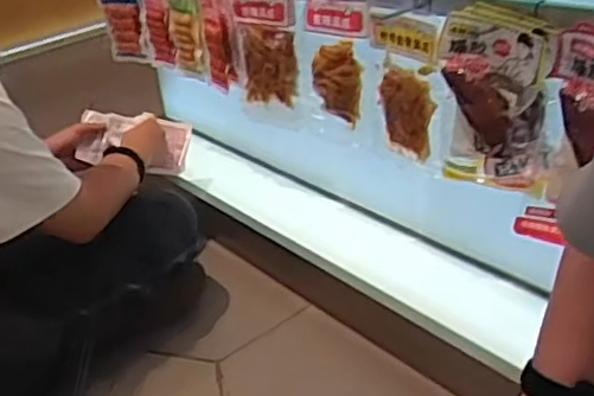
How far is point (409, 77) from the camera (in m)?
1.01
